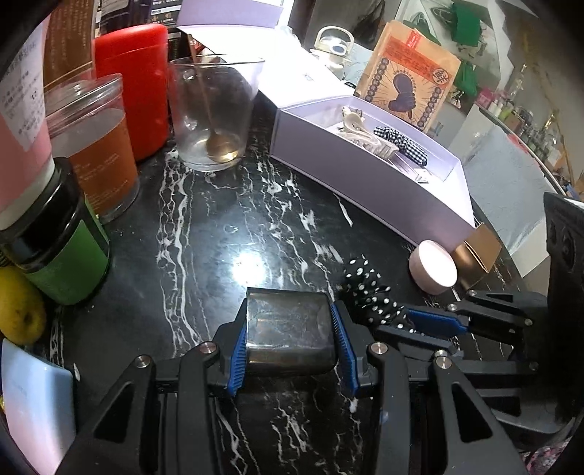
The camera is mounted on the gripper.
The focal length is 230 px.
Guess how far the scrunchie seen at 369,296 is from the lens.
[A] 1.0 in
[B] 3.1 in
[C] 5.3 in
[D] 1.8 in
C
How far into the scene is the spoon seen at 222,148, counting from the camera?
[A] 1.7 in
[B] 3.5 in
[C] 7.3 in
C
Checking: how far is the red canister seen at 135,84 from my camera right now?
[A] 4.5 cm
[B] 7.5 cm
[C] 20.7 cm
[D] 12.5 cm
D
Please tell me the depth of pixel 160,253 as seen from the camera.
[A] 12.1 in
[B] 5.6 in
B
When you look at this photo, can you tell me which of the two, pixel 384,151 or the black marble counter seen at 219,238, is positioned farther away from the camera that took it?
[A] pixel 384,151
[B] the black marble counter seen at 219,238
A
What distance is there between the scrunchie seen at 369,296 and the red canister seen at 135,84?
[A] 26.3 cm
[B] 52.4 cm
A
